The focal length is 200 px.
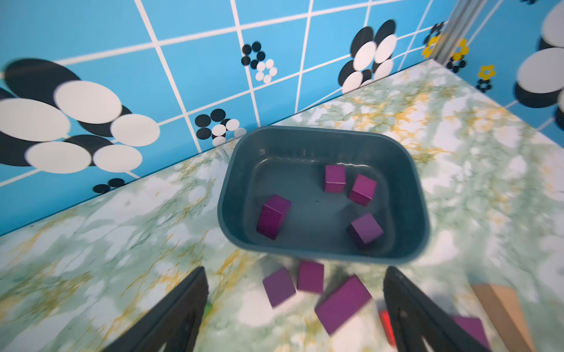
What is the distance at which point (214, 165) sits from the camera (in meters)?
0.33

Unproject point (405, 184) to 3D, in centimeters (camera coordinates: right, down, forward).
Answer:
(15.6, 2.6, 27.0)

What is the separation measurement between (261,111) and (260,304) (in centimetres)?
28.5

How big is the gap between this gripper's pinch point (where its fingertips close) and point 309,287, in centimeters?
15.3

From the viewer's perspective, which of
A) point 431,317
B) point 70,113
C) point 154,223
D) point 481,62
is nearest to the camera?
point 431,317

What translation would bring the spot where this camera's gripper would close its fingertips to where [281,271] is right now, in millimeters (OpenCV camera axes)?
(-12, 65, 135)

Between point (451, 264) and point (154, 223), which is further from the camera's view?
point (154, 223)

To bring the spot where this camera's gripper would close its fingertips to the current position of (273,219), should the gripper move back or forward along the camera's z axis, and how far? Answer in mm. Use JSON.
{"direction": "forward", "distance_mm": 169}

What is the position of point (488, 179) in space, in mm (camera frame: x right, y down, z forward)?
(323, 23, 324)

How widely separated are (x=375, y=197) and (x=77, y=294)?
408 millimetres

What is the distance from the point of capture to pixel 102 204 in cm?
29.9

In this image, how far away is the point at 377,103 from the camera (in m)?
0.41

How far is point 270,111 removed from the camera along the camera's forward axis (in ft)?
1.25

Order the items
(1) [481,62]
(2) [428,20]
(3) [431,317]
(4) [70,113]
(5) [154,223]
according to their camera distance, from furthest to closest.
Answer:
1. (1) [481,62]
2. (2) [428,20]
3. (5) [154,223]
4. (4) [70,113]
5. (3) [431,317]

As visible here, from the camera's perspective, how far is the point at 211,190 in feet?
1.02

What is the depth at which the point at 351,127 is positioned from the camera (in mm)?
381

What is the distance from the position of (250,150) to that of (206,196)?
0.10 m

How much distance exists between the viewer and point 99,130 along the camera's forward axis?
0.26 meters

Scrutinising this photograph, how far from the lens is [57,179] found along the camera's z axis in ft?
0.90

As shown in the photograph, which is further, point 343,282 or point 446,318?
point 343,282

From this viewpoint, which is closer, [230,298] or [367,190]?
[230,298]

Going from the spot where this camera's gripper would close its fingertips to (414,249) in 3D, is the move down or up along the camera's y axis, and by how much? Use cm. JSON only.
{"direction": "down", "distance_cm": 3.6}

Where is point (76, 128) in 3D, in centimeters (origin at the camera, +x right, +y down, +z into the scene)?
(-26.5, -4.2, 24.3)

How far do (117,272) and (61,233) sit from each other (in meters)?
0.11

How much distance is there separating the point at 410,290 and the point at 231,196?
0.22 meters

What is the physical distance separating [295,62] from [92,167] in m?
0.34

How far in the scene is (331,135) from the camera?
290 millimetres
